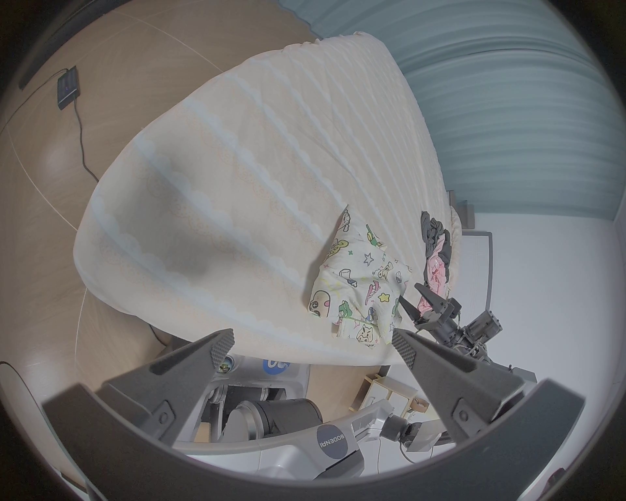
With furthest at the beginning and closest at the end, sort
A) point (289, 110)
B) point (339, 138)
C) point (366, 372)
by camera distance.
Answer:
point (366, 372) > point (339, 138) > point (289, 110)

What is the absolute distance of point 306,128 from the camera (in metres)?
0.237

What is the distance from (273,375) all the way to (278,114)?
58.3 centimetres

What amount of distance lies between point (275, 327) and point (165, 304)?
13.5cm

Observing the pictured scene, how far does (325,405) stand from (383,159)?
1489mm

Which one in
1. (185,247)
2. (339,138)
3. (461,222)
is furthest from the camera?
(461,222)

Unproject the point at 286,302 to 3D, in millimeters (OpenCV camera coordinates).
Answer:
(-35, 70, 224)

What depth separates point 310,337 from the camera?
25.5cm

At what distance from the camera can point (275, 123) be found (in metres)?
0.201

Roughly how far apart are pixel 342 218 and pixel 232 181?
187 mm

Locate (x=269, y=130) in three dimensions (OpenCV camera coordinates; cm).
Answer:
(-5.7, -16.3, 19.6)

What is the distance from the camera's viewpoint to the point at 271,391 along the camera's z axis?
451mm

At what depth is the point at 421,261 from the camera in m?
0.656

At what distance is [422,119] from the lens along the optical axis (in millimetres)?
815

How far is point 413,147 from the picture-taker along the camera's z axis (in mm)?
587

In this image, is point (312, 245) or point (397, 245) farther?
point (397, 245)

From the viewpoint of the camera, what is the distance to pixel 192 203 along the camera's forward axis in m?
0.145

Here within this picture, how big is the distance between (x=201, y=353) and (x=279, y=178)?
0.677ft

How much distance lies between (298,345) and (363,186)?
1.064ft

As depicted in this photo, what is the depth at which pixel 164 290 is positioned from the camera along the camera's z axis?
0.130 meters

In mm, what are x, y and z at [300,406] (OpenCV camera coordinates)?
(-28, 368, 312)

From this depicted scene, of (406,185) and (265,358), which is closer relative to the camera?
(265,358)

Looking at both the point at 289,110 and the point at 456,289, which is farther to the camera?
the point at 456,289
